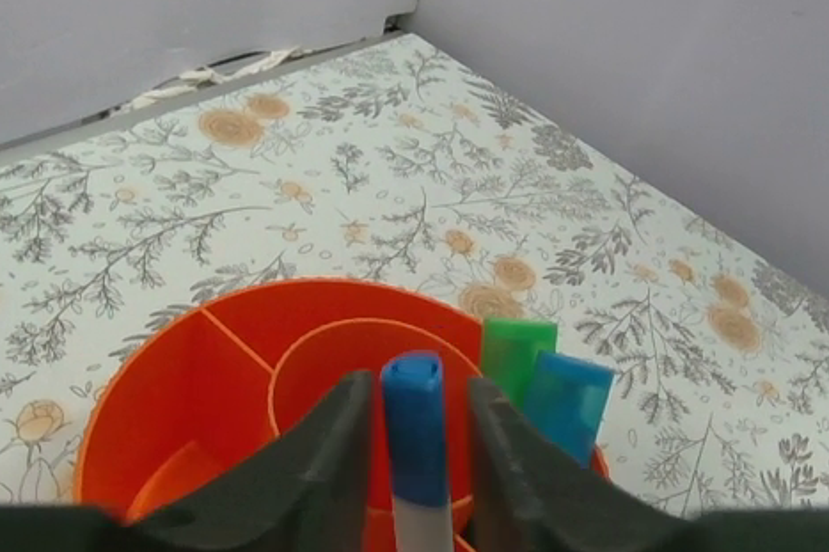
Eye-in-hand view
1. From the camera's view, which way should the blue-capped marker at (567, 403) be slid if it is meant to get closer to the orange cup at (139, 416) sideways: left or right?
a: left b: right
a
2. From the camera's view, if a tape measure were pulled out from the gripper to reach the blue-capped marker at (567, 403), which way would it extend, right or left?
a: left b: right
b
3. If the gripper's shell got scuffed by the orange cup at (139, 416), which side, right or left in the camera's view, would the scuff least likely be on?
a: right b: left
a
